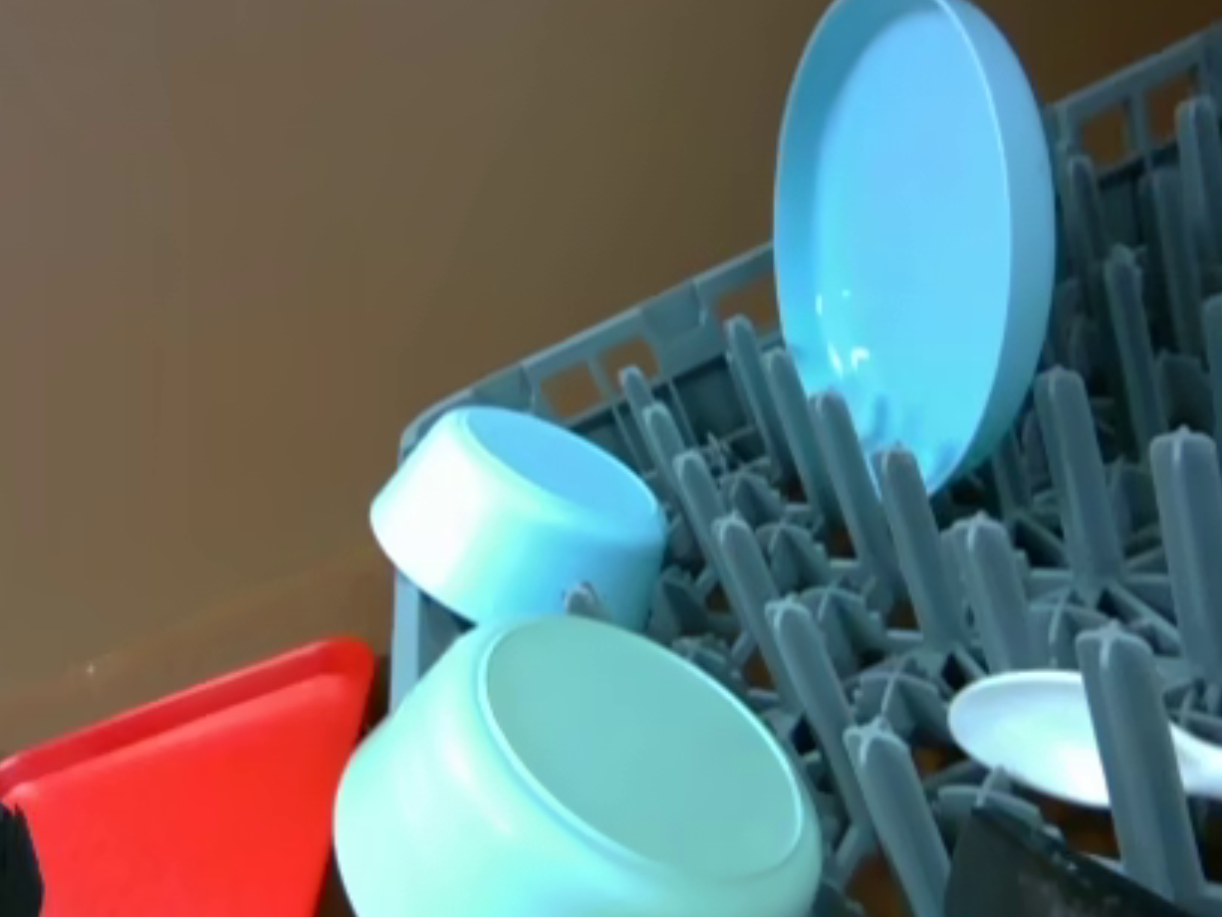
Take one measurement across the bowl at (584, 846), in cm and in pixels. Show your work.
Physical size: about 11.0 cm
Opposite edges: (336, 825), (817, 825)
Apparent size = 817 - 336 = 481 px
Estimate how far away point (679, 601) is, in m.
0.39
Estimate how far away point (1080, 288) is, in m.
0.38
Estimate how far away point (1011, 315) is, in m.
0.27
